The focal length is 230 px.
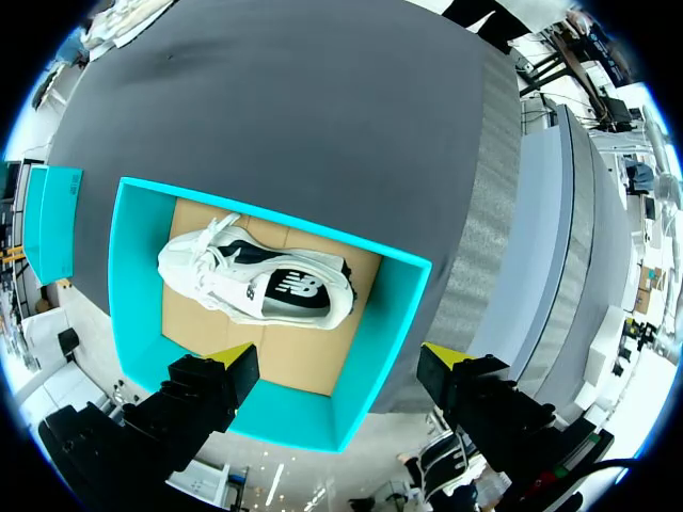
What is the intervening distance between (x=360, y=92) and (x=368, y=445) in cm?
210.8

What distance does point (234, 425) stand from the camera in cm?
23.2

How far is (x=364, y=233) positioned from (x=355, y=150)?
12.8 cm

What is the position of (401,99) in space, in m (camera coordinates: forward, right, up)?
(0.304, 0.106, 0.278)

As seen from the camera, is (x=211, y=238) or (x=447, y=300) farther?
(x=447, y=300)

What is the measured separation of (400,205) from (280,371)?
1.132 ft

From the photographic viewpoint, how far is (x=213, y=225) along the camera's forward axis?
24.3 cm

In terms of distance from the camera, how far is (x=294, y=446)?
0.235 m

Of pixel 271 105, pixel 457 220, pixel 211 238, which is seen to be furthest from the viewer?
pixel 457 220

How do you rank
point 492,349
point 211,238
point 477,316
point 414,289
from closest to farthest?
1. point 414,289
2. point 211,238
3. point 477,316
4. point 492,349

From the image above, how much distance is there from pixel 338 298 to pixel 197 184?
0.291 m

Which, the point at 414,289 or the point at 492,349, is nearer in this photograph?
the point at 414,289

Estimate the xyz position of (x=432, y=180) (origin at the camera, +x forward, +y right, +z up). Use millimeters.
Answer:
(331, 152, 132)

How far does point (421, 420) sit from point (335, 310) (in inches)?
69.61

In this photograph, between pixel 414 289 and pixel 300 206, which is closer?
pixel 414 289

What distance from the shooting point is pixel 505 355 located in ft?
1.579

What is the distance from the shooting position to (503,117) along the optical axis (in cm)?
32.0

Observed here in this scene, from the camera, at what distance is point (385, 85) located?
0.298m

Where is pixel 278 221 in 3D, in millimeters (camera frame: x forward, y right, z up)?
(186, -53, 34)

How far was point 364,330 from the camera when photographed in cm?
32.1

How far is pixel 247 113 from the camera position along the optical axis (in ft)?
0.945

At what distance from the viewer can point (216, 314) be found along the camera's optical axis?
0.330 meters

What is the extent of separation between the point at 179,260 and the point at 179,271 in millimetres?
14
